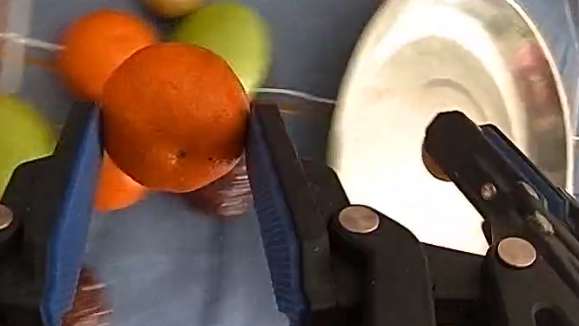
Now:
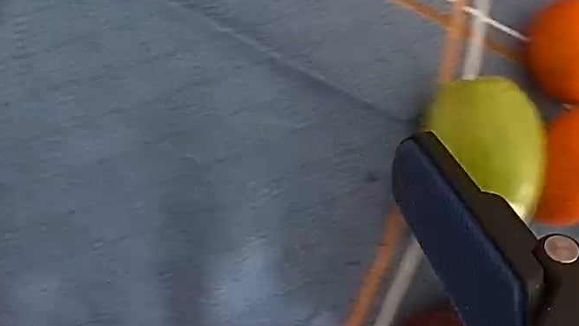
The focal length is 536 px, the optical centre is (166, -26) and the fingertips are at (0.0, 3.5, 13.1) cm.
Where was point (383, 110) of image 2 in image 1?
out of view
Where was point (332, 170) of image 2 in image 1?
out of view
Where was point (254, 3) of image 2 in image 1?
out of view
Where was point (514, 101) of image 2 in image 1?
[1, 115]
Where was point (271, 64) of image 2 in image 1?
out of view
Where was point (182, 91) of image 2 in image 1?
out of view
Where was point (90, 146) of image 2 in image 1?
out of view
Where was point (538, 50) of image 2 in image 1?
[61, 62]
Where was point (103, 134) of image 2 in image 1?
out of view
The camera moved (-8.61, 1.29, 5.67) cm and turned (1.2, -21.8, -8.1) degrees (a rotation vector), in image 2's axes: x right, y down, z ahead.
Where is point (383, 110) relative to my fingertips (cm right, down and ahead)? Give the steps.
In image 1: out of view, so can't triangulate
Estimated depth: about 14.5 cm
Right of the camera: about 6.4 cm
Down from the camera: about 4.0 cm
From the fingertips = (right, down, depth) - fingertips = (6.4, 4.0, 14.5) - (0.0, 3.5, 13.1) = (6.4, 0.5, 1.4) cm
Would the fingertips close on that exact spot? no
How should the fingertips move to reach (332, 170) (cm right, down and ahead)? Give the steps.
In image 1: out of view, so can't triangulate
Estimated depth: about 13.9 cm
Right of the camera: about 4.7 cm
Down from the camera: about 5.5 cm
From the fingertips = (right, down, depth) - fingertips = (4.7, 5.5, 13.9) - (0.0, 3.5, 13.1) = (4.7, 2.0, 0.8) cm
Would the fingertips close on that exact spot? no
